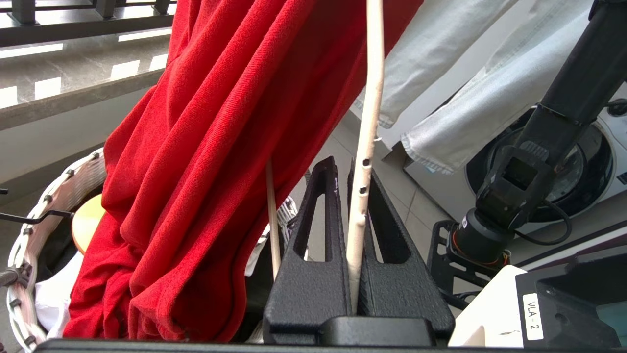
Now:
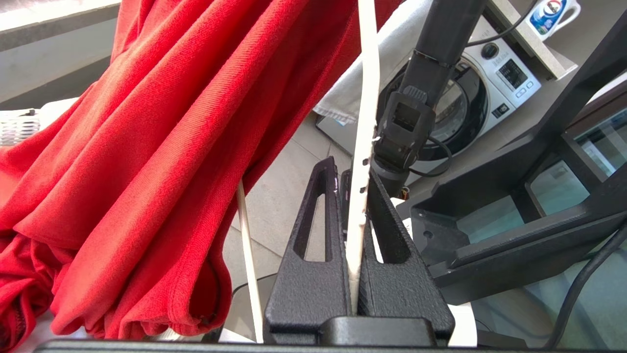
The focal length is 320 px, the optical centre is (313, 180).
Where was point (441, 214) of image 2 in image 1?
[574, 296]
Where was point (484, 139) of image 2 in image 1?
[605, 206]
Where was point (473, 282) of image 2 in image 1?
out of view
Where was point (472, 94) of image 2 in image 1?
[590, 153]
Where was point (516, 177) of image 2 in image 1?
out of view
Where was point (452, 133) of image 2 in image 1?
[562, 194]
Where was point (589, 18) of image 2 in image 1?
out of view
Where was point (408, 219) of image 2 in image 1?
[533, 295]
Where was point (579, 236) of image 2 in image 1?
out of view
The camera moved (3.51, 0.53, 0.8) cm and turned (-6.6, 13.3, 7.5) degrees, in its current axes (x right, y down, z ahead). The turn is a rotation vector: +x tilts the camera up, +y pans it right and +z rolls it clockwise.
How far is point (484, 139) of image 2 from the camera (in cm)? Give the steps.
Same point in image 1: (605, 206)
Lens distortion: small
With the camera's turn undone = (605, 206) rotated by (6.6, -13.3, -7.5) degrees = (490, 140)
Parallax in x = 490 - 484 = 6 px, too small to triangulate
Depth by eye ~ 141.4 cm
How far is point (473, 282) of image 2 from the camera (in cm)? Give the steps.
Same point in image 1: out of view, so can't triangulate
Depth by eye ~ 22.2 cm
